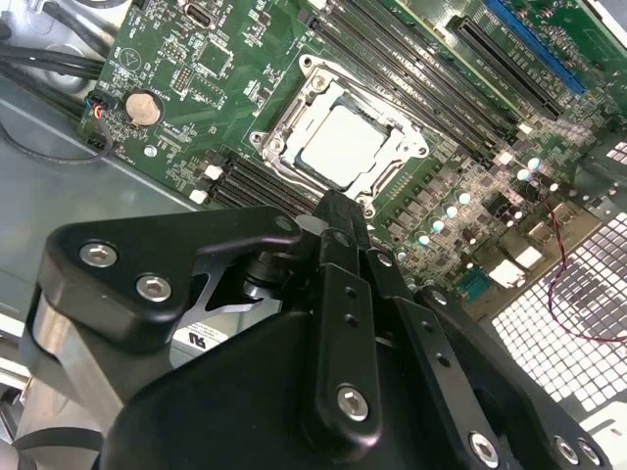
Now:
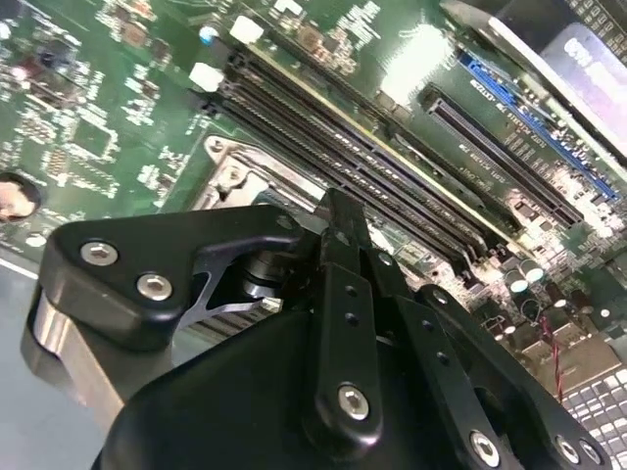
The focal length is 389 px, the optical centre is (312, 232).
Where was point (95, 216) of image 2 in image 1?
[203, 127]
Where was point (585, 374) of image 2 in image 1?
[577, 239]
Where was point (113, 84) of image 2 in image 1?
[238, 14]
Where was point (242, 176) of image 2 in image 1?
[326, 84]
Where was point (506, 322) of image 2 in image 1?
[515, 208]
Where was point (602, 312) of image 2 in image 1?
[584, 197]
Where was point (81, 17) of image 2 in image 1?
out of view
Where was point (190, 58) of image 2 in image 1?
out of view
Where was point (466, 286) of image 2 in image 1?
[487, 169]
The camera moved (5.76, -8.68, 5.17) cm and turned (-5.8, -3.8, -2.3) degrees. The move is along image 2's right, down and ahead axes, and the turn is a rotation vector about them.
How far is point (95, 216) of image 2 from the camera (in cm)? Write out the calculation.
In image 1: (203, 127)
Lens distortion: small
With the camera's turn undone = (203, 127) rotated by (5.8, 3.8, 2.3) degrees = (232, 82)
Disparity in x = 232 - 95 = 137 px
Pixels from centre = 232 - 312 = -80 px
Depth = (focal length · move right - pixels from centre · move ahead) / disparity = (389 · 5.76 - (-80) · 5.17) / 137 = (2240.64 - (-413.6)) / 137 = 2654.24 / 137 = 19.4 cm
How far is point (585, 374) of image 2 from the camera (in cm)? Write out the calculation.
In image 1: (577, 239)
Lens distortion: small
With the camera's turn undone = (577, 239) rotated by (5.8, 3.8, 2.3) degrees = (617, 211)
Disparity in y = 211 - 374 = -163 px
Pixels from centre = 211 - 232 = -21 px
Depth = (focal length · move down - pixels from centre · move ahead) / disparity = (389 · (-8.68) - (-21) · 5.17) / (-163) = (-3376.52 - (-108.57)) / (-163) = -3267.95 / (-163) = 20.0 cm
